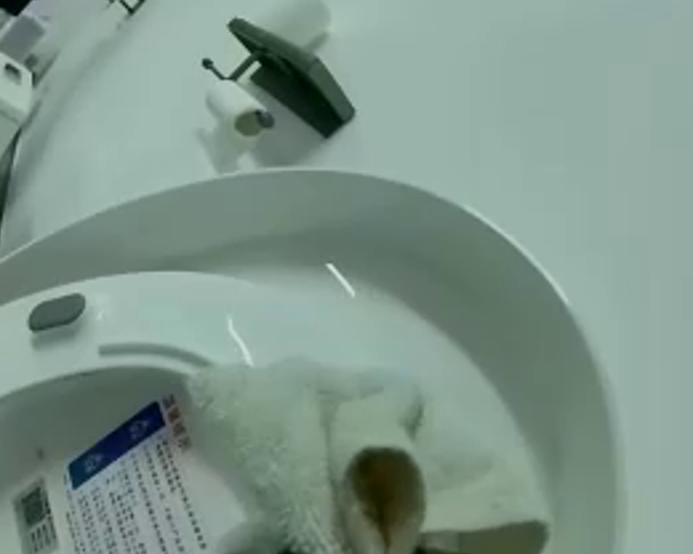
Report the depth value at point (102, 233). Answer in mm. Answer in JSON.

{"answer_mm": 228}

Answer this for the image: point (105, 230) closer to the camera than point (353, 115)? Answer in JSON.

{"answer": true}

Which object lies further away from the lens, point (502, 3) or point (174, 275)? Answer in JSON.

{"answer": "point (502, 3)"}

What is the distance between the camera and point (102, 225) (mm)? Answer in JSON.

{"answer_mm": 225}

Find the depth of point (14, 435). Answer in mm. Answer in JSON.

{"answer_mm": 225}

Give the 3D distance separating point (102, 225) and point (502, 3). Answer in mm. Answer in JSON.

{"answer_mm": 532}

Now find how far point (105, 230) is from point (174, 275). Answer in mm. Answer in JSON.

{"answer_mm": 68}

